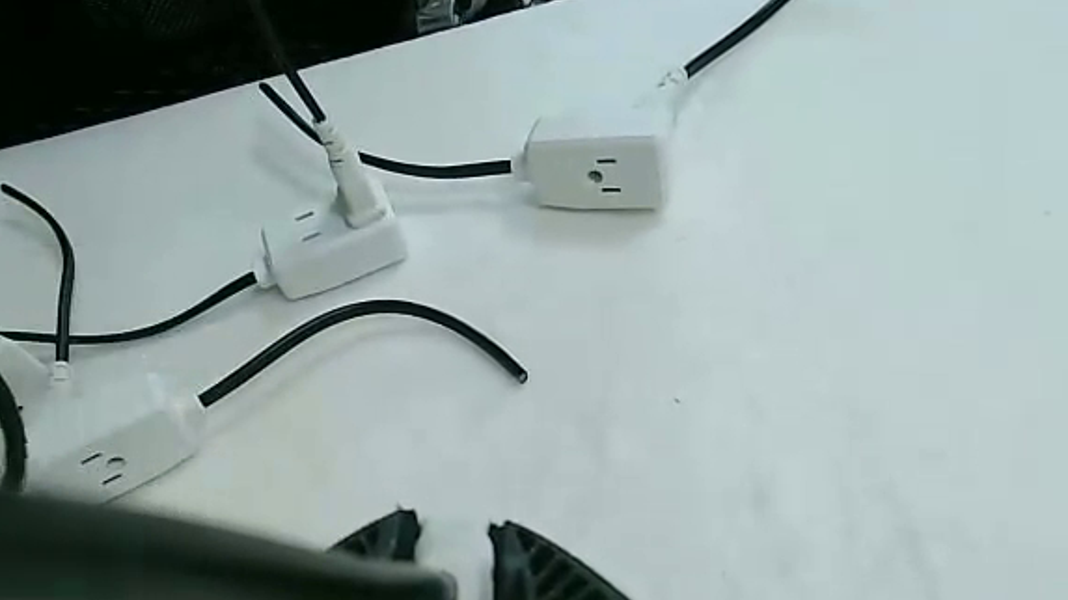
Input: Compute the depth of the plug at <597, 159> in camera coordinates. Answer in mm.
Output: 267 millimetres
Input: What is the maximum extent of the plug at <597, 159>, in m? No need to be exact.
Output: 0.05 metres
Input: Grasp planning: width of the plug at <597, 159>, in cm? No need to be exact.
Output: 3 centimetres
